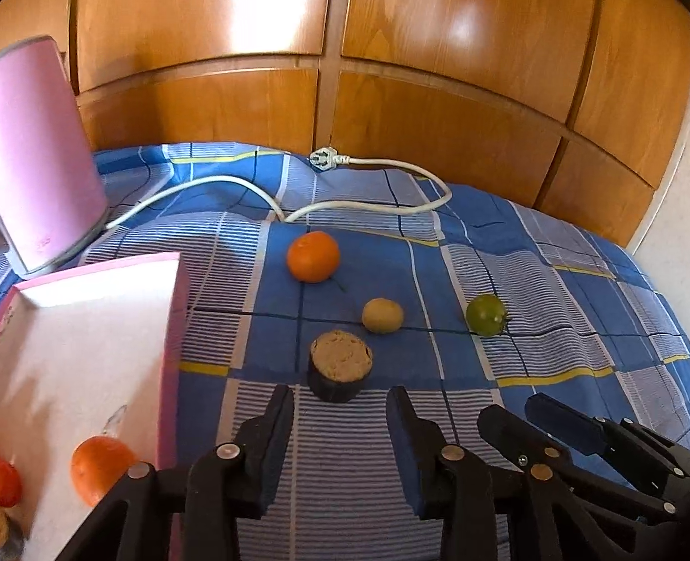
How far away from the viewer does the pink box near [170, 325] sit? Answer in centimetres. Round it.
15

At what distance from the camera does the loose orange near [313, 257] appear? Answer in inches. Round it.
9

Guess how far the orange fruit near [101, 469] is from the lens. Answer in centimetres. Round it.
8

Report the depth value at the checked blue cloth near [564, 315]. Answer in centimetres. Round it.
24

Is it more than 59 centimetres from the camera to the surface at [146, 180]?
no

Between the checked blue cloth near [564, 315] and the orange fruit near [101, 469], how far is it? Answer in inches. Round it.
14

